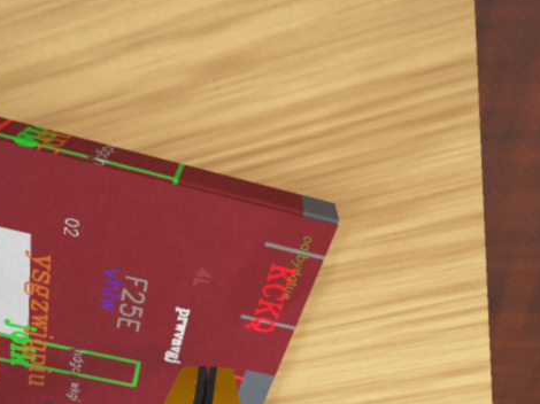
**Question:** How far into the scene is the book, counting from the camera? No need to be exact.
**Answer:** 0.12 metres

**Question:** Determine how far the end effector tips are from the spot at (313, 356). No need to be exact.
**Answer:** 0.04 metres

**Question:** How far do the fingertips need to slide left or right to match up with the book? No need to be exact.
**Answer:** 0.03 metres to the left

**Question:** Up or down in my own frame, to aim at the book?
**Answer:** up

